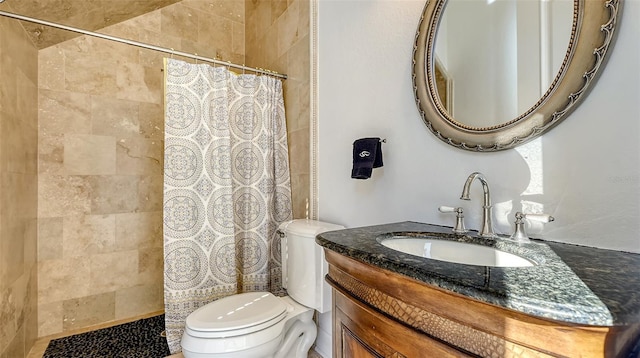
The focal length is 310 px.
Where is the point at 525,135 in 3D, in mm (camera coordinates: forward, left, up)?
(970, -653, 138)

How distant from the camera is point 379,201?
1503mm

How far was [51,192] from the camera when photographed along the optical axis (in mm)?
2166

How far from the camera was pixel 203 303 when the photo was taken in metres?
1.85

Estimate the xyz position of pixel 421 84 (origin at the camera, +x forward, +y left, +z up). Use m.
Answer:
(1.28, -0.43, 0.40)

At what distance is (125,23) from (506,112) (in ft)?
9.12

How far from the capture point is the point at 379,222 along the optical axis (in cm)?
150

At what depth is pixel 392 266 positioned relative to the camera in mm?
682

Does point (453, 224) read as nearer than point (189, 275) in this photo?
Yes

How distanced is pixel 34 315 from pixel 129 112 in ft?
5.11

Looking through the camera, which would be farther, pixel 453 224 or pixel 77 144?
pixel 77 144

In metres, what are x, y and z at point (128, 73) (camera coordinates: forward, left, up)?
(2.44, 1.53, 0.84)

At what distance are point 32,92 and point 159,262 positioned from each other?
58.6 inches

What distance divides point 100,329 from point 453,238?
2569 mm

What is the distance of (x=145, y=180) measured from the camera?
2508 mm

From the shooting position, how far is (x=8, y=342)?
1637 millimetres

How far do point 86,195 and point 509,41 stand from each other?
9.05ft

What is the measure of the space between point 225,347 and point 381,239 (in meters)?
0.85

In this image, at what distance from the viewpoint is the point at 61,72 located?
7.24 ft

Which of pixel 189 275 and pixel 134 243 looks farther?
pixel 134 243

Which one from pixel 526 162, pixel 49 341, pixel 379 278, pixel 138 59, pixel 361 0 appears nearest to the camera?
pixel 379 278

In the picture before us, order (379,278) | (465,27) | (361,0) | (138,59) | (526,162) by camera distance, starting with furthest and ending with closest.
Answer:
1. (138,59)
2. (361,0)
3. (465,27)
4. (526,162)
5. (379,278)

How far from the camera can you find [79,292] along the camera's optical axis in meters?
2.26
